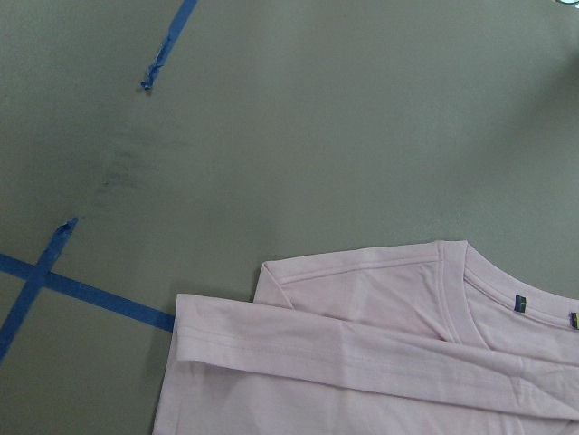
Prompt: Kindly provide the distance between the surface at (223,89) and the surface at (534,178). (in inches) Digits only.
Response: 10.4

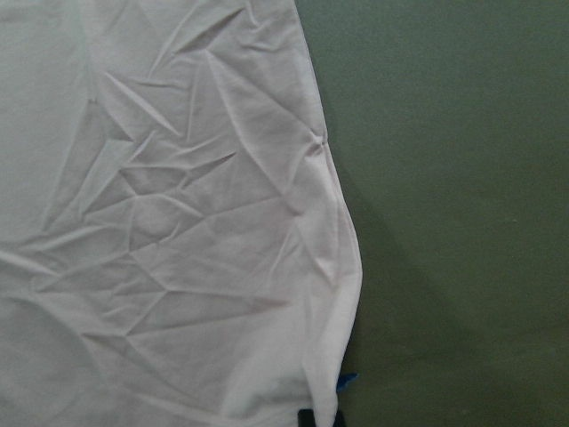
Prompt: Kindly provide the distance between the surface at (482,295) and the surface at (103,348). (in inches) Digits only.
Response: 7.2

